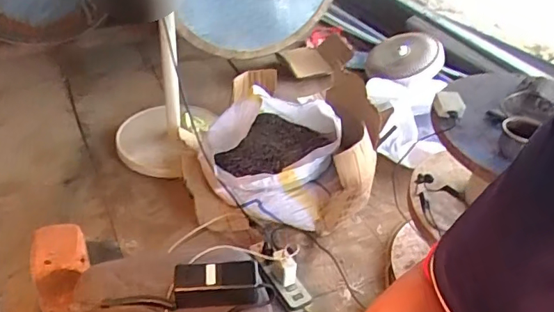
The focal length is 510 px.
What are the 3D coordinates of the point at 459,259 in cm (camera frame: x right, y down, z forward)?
(13.8, 7.8, 38.2)

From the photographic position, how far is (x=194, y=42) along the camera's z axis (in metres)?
1.540

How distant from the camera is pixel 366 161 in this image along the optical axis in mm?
1155

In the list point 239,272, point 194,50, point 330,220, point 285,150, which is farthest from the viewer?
point 194,50

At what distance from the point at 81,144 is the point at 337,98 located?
0.787 metres

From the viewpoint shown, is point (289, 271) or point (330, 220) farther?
point (330, 220)

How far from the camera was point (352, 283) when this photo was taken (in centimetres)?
112.9

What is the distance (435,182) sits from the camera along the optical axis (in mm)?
1015

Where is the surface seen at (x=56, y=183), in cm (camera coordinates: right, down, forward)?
(-57.8, 7.2, 131.6)

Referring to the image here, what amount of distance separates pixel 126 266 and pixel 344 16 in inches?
54.07

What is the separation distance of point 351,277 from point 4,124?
3.494 feet

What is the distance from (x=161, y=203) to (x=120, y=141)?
0.216m

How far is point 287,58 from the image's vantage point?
1762 mm

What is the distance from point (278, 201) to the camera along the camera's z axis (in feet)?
3.976

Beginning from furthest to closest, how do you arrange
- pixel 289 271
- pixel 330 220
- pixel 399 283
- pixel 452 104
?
1. pixel 330 220
2. pixel 289 271
3. pixel 452 104
4. pixel 399 283

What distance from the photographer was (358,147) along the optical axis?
1114 millimetres

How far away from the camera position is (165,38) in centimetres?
151.6

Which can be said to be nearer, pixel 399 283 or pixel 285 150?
pixel 399 283

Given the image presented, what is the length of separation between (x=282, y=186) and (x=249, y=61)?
0.644 meters

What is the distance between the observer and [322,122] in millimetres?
1346

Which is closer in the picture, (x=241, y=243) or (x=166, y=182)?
(x=241, y=243)

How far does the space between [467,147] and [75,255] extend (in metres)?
0.686

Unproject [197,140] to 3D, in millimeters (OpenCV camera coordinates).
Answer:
(-217, -43, 1371)
